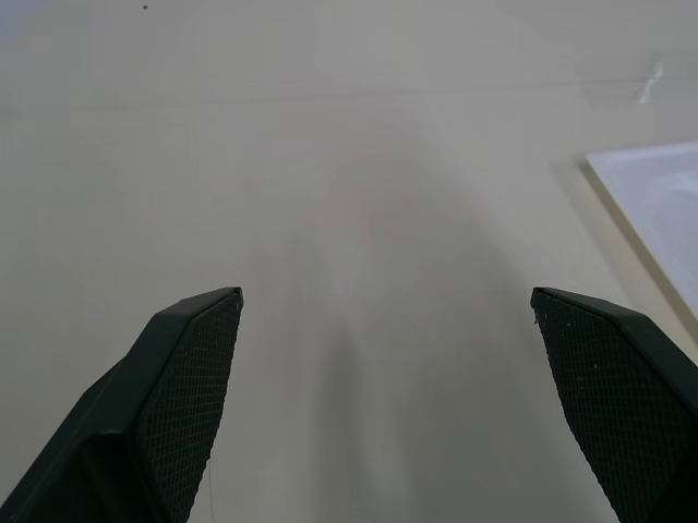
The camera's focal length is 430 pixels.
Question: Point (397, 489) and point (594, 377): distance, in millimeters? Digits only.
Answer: 87

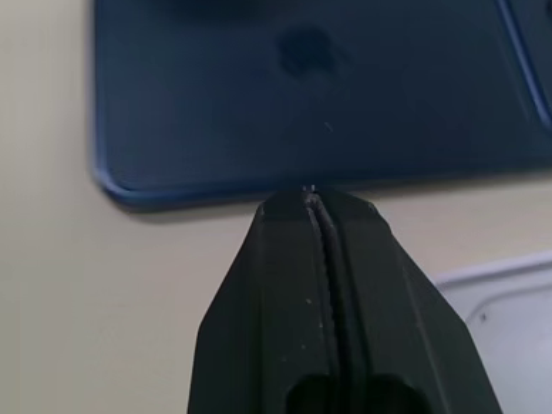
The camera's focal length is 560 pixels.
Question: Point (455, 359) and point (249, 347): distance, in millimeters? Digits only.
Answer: 23

